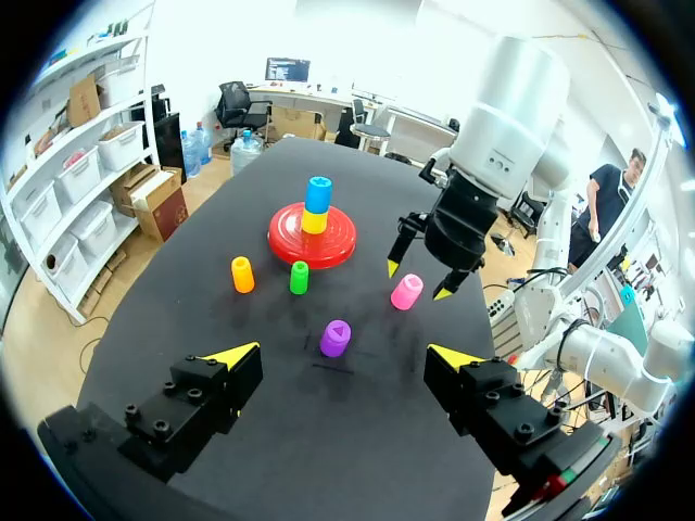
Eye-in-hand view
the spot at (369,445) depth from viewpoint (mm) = 222
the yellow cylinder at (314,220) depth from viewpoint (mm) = 408
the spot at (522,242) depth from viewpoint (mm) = 2401
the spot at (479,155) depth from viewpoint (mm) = 182
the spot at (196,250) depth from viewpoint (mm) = 366
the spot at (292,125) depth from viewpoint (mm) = 2019
